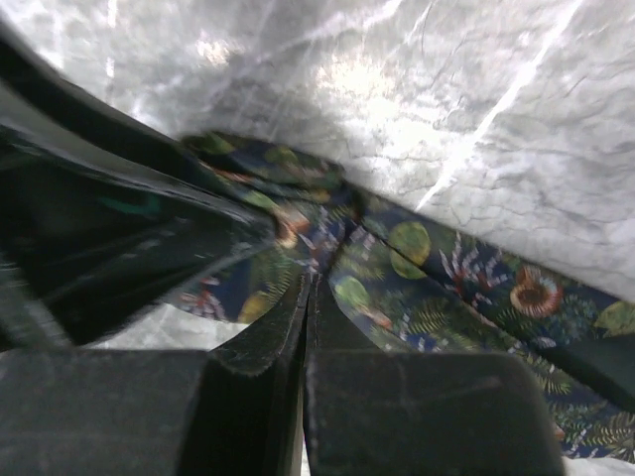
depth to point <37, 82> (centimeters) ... 12.0
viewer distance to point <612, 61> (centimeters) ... 13.9
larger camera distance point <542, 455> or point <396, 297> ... point <396, 297>
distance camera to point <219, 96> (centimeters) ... 18.8
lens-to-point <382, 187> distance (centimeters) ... 17.5
